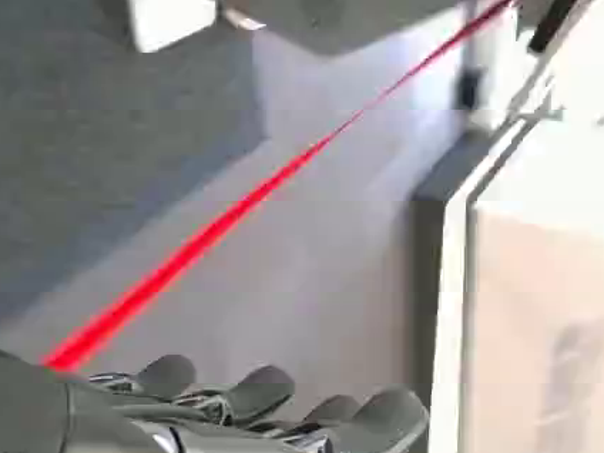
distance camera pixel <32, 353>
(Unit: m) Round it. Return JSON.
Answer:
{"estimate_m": 1.49}
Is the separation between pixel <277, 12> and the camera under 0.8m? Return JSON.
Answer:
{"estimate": false}
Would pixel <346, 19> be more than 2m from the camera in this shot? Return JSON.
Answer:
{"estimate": false}
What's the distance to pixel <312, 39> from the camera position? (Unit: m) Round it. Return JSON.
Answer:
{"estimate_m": 1.18}
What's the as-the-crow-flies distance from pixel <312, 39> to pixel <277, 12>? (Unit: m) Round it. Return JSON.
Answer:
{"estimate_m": 0.09}
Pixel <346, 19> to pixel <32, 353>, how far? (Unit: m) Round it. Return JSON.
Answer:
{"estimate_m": 1.08}
